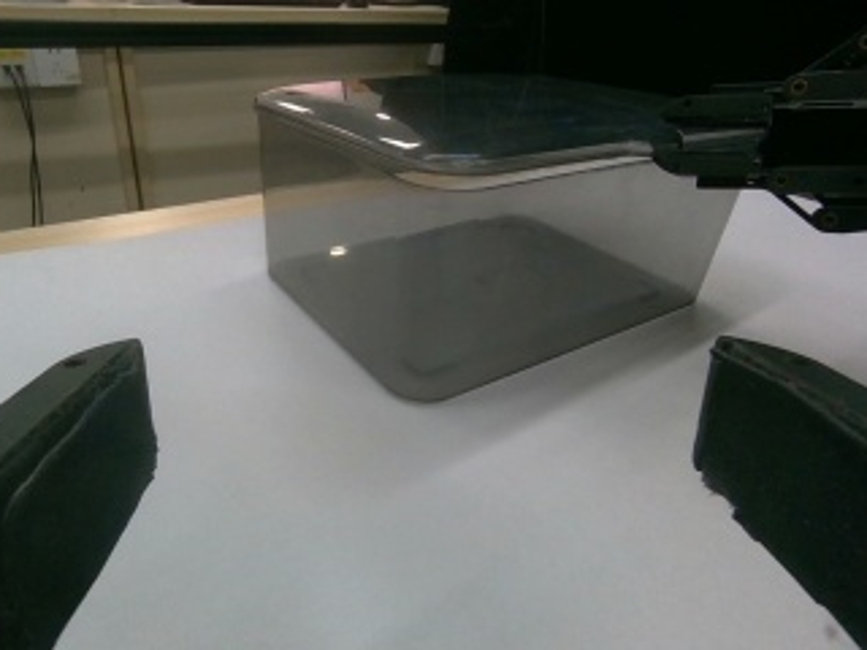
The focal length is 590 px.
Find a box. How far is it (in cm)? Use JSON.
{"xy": [489, 236], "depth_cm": 22.7}
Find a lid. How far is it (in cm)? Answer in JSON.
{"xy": [464, 125], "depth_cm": 26.2}
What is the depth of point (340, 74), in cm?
163.3
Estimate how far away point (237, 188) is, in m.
1.63
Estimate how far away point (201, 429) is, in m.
0.24
